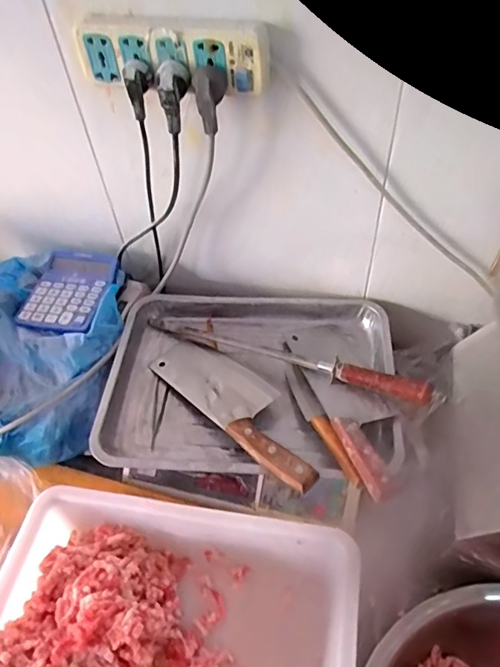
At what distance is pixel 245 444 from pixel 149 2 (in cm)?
50.5

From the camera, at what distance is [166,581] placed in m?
0.602

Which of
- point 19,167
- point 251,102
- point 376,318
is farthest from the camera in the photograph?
point 19,167

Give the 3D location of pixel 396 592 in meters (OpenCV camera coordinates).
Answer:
(0.183, 0.323, 0.626)

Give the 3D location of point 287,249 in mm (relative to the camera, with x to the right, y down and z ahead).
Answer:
(57, -126, 757)

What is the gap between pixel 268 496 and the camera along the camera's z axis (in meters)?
0.684

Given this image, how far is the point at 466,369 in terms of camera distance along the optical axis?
58.3cm

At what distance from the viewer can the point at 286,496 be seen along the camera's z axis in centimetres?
67.8

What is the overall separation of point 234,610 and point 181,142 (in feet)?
1.885

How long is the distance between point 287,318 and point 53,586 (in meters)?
0.479

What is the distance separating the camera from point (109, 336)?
0.743 meters

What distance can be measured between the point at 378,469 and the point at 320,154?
37.7 centimetres

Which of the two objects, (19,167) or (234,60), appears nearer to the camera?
(234,60)

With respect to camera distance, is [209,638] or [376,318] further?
[376,318]

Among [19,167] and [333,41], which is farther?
[19,167]

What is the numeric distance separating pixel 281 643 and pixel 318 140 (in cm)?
59.8

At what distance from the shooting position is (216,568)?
0.617m

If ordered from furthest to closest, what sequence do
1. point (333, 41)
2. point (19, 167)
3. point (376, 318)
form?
1. point (19, 167)
2. point (376, 318)
3. point (333, 41)

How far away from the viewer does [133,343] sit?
760 millimetres

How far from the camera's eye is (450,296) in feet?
2.383

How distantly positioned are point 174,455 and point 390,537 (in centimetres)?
30.7

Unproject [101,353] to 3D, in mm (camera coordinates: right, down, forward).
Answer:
(-215, 30, 726)

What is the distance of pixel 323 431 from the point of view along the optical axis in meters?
0.613
